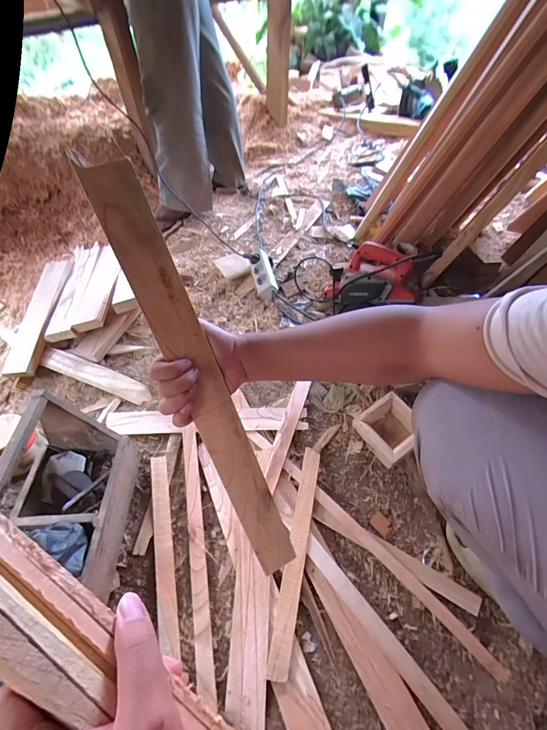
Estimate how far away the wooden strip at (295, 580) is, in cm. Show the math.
Edges: (310, 449), (276, 682)
Actual size ≈ 44.0 cm
Size in the image = √((310 − 276)² + (682 − 449)²) = 235 px
Focal length ≈ 330 px
Depth = focal length × actual size ÷ size in the image = 330 × 44.0 ÷ 235 = 61.8 cm
